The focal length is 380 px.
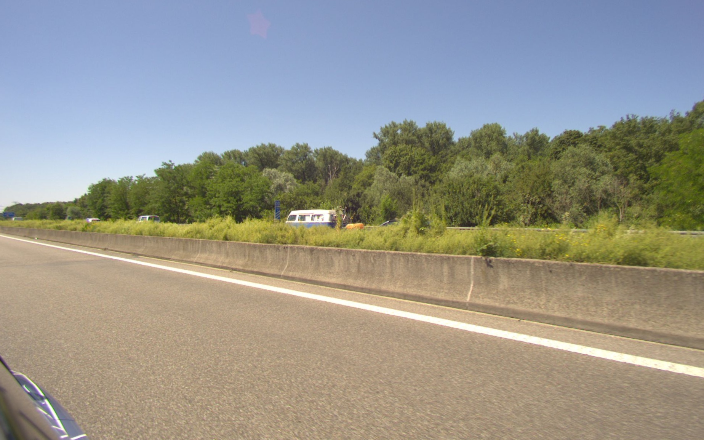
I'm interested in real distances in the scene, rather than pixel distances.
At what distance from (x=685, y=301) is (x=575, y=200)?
3997 cm

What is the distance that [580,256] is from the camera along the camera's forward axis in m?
5.68

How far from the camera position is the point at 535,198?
41.8 metres

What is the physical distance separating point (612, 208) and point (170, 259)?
4168 centimetres

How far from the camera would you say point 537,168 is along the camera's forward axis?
4846 centimetres

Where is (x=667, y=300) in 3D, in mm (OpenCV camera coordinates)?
(3990, 983, 4853)

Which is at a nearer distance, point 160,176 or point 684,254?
point 684,254

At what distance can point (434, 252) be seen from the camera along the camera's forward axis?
7370mm

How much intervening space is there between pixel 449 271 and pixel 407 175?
7245 cm

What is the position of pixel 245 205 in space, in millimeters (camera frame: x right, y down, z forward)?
(-15669, -2068, 55471)

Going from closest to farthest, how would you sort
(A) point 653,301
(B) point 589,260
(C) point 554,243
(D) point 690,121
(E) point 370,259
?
(A) point 653,301 < (B) point 589,260 < (C) point 554,243 < (E) point 370,259 < (D) point 690,121

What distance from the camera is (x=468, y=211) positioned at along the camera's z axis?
29568mm

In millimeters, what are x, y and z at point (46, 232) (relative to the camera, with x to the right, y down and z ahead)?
(-24411, 970, 30165)

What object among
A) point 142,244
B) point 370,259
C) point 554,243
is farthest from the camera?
point 142,244

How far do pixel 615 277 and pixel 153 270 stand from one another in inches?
451

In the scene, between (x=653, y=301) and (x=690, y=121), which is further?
(x=690, y=121)

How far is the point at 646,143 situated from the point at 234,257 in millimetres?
62465

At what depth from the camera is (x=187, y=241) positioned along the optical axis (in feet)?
45.2

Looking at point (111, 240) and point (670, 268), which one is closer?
point (670, 268)

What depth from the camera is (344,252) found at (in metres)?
8.61

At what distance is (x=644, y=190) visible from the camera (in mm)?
44312

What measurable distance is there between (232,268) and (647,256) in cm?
981

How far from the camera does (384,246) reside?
826 cm
